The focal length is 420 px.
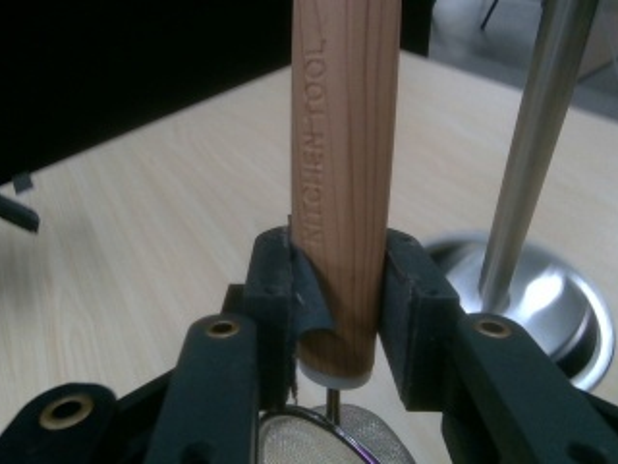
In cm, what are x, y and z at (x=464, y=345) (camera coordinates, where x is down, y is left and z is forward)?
(1.8, -2.5, 6.9)

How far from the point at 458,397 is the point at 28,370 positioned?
13.21 inches

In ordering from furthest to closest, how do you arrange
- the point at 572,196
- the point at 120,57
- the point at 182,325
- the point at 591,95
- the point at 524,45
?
the point at 524,45
the point at 591,95
the point at 120,57
the point at 572,196
the point at 182,325

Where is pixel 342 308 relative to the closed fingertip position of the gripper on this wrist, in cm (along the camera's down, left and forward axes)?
(1.0, -0.3, -2.2)

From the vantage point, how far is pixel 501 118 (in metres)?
0.448

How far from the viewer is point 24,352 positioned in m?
0.313

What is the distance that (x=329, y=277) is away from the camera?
0.089 m

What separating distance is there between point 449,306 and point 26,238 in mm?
461

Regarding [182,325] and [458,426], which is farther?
[182,325]

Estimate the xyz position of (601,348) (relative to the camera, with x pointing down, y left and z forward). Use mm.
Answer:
(70, -175, 256)

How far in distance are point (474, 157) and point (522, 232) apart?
196mm

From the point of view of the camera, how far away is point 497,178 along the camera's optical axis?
1.255 ft

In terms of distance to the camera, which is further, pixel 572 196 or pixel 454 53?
pixel 454 53

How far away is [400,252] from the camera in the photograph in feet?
0.298

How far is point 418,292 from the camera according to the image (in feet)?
0.249

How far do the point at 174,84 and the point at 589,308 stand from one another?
0.613m

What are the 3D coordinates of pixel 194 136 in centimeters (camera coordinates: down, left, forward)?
(-11.7, 14.1, 50.7)

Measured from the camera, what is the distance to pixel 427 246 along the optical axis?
12.83 inches

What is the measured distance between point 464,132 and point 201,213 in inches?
10.99

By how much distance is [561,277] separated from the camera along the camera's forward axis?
292 millimetres

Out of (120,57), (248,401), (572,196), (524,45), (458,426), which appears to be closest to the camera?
(248,401)

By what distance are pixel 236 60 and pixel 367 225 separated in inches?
26.42

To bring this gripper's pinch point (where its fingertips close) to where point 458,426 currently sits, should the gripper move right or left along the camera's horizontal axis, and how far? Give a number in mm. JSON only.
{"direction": "right", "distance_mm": 21}

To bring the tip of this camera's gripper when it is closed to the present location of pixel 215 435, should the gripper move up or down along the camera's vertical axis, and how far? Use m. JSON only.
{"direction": "down", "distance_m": 0.017}

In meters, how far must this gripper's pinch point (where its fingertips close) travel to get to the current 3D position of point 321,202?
0.031

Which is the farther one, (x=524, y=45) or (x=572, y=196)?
(x=524, y=45)

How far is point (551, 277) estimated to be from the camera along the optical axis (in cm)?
29.3
